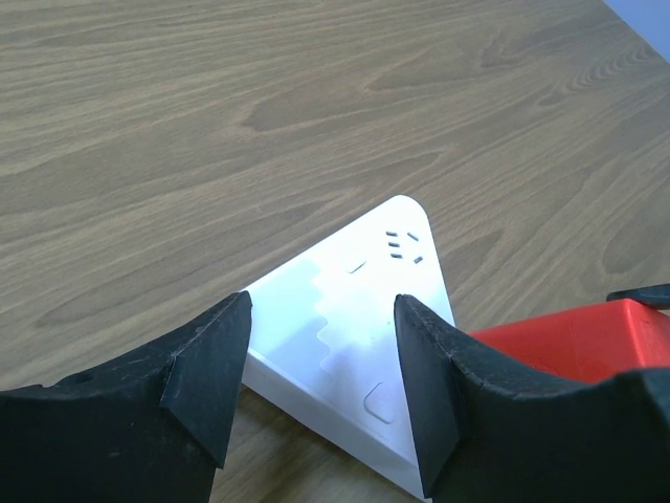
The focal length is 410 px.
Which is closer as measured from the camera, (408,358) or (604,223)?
(408,358)

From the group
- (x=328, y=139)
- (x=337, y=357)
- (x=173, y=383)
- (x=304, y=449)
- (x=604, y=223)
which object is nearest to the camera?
(x=173, y=383)

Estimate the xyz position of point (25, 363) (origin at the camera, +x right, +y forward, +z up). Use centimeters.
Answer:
(-13.0, 16.8, -4.4)

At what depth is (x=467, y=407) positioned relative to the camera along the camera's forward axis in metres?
0.070

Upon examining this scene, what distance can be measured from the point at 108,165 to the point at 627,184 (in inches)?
15.96

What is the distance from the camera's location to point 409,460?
15.6 cm

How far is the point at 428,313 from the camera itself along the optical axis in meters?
0.120

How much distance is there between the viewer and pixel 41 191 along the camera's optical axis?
20.2cm

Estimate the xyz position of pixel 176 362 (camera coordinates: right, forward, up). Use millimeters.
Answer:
(-34, 86, -22)

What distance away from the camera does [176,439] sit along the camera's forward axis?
3.26 inches

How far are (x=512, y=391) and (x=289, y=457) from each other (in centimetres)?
14.8

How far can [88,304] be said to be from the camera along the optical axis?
7.30 inches

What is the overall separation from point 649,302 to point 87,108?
0.911 feet

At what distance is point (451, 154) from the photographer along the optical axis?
0.306 metres

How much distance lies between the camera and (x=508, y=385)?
0.223ft

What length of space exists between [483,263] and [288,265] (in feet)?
0.488

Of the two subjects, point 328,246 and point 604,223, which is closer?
point 328,246
